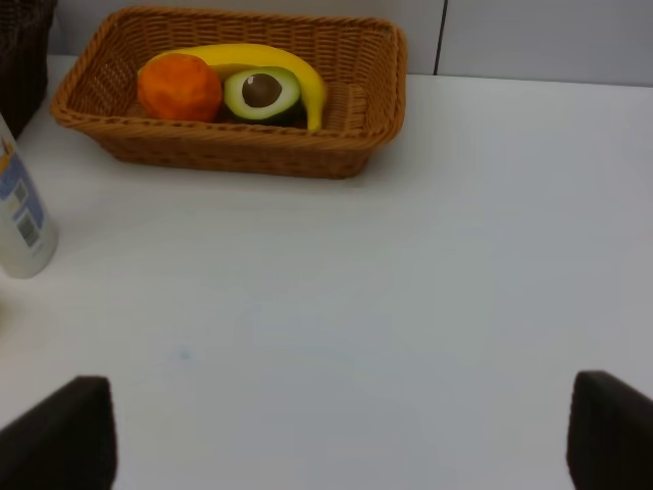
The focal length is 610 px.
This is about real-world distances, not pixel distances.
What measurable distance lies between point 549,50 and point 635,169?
0.536ft

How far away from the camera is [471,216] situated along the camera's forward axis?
0.531 metres

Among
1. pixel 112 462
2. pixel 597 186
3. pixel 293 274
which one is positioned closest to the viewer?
pixel 112 462

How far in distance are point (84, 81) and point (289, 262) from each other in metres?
0.255

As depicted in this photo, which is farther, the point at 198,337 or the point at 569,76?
the point at 569,76

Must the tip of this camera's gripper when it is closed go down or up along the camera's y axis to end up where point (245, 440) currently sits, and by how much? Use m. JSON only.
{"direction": "down", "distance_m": 0.090}

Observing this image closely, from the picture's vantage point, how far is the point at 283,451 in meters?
0.387

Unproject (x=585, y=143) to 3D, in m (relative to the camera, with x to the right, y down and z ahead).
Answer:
(0.252, -0.103, 0.600)

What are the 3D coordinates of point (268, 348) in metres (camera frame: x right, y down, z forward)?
(-0.040, 0.071, 0.439)

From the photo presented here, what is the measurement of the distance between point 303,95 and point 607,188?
0.950ft

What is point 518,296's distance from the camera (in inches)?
18.55

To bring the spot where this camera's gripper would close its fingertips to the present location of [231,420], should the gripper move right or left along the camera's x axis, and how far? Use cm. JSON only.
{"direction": "left", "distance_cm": 6.5}

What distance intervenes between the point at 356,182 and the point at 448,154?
9.7 centimetres

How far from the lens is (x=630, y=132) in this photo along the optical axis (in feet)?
2.011

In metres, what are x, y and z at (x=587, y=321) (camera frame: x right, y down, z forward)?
(0.193, 0.053, 0.456)

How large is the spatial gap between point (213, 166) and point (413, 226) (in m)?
0.188

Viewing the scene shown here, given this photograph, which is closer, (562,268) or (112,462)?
(112,462)

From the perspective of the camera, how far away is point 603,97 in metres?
0.653

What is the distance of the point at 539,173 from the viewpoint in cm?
57.0

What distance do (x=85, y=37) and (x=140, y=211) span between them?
0.277m

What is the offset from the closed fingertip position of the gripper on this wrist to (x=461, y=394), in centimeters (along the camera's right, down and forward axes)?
(8.7, 6.7, 29.5)

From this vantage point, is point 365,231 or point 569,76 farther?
point 569,76

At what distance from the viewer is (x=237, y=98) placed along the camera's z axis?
0.567 meters

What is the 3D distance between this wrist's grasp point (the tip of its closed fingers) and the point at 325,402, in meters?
0.299

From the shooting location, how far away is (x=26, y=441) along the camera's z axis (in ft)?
0.294

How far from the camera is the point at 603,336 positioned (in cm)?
44.6

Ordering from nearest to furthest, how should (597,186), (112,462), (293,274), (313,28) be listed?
1. (112,462)
2. (293,274)
3. (597,186)
4. (313,28)
